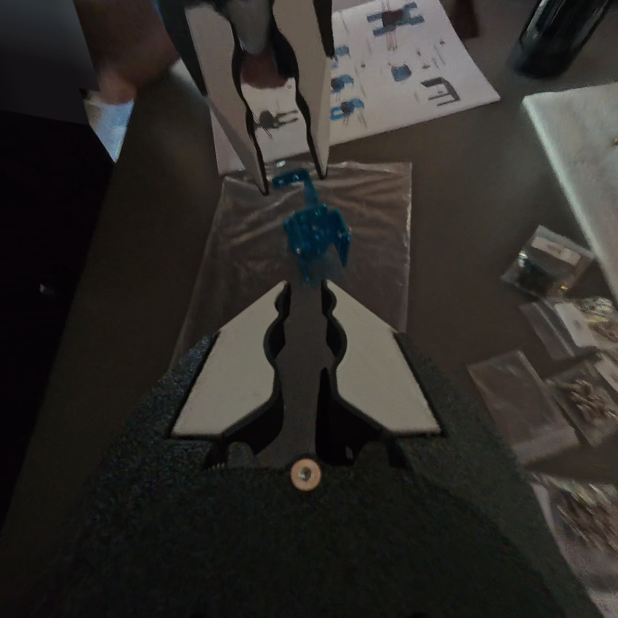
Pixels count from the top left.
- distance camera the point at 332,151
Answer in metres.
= 0.257
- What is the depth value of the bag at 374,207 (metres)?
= 0.230
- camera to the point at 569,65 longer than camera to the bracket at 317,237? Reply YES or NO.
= YES
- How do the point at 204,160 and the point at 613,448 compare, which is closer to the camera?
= point at 613,448
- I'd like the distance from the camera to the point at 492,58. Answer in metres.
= 0.273
